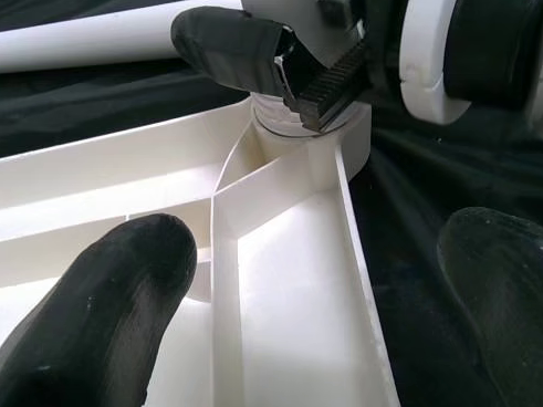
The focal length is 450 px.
Question: Tell me if pixel (342, 135) is nearer to the camera than 89 millimeters. Answer yes or no.
Answer: No.

Question: What's the distance to pixel (61, 141) from the camera position?
Answer: 254 millimeters.

Question: At what distance from the camera does pixel (521, 314) appear?
Answer: 70 millimeters.

Question: Give the depth of pixel (215, 356) relative to the camera.
Answer: 138 millimeters.

Question: Give the depth of pixel (142, 102) relative to the camera.
Answer: 259 millimeters.

Question: Please tell me the depth of pixel (158, 77) as seen from the camera.
Answer: 270 millimeters.

